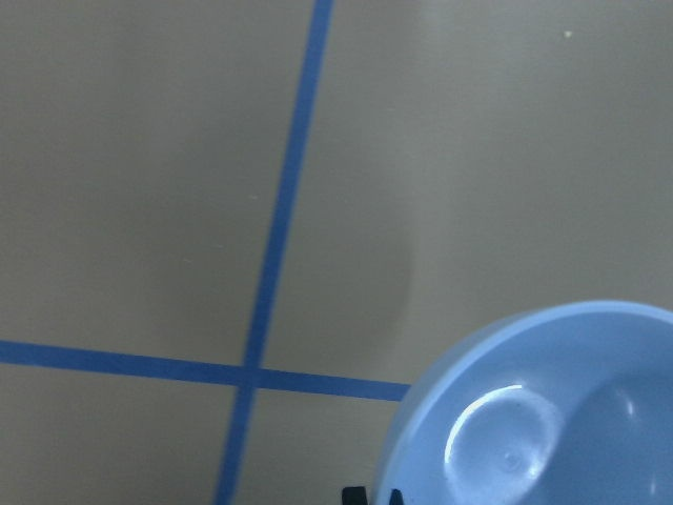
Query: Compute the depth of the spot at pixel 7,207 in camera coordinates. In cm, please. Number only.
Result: 21.9
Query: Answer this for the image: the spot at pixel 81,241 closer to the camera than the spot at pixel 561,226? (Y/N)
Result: Y.
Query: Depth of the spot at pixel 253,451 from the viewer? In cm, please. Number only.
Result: 25.3
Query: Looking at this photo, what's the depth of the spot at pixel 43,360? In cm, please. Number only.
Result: 22.5
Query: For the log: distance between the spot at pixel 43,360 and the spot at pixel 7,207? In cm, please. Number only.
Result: 7.1
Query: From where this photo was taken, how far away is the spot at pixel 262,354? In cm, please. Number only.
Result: 25.3
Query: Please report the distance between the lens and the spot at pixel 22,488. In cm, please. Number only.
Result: 22.3
